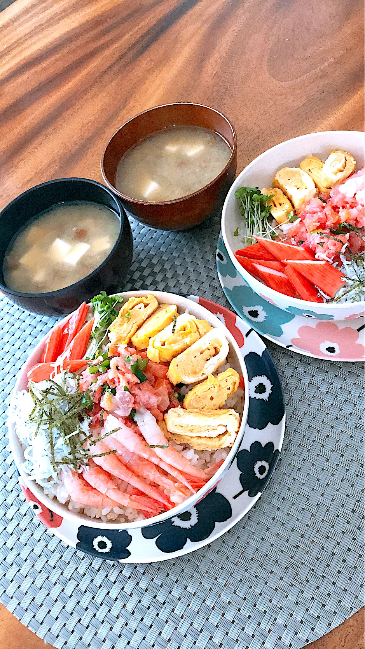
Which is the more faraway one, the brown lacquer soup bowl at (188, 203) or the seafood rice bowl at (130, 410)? The brown lacquer soup bowl lies farther out.
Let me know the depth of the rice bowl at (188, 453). Roughly 437 millimetres from the viewpoint.
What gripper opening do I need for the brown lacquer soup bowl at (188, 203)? 113 millimetres, roughly.
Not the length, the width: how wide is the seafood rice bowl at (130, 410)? The seafood rice bowl at (130, 410): about 175 millimetres.
